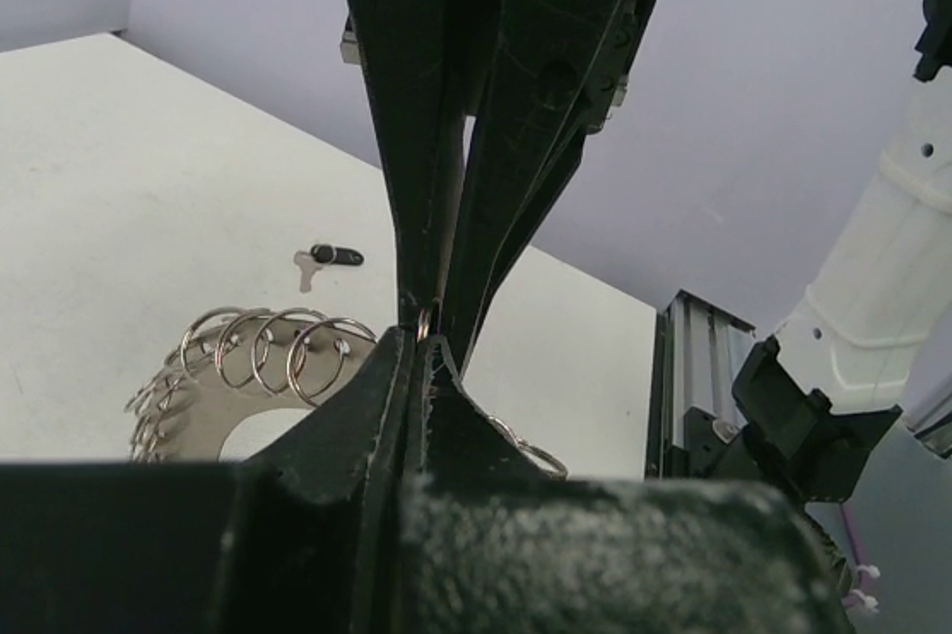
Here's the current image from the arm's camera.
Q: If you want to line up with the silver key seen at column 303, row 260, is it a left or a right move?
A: left
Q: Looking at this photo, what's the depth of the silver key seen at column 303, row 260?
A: 56.1 cm
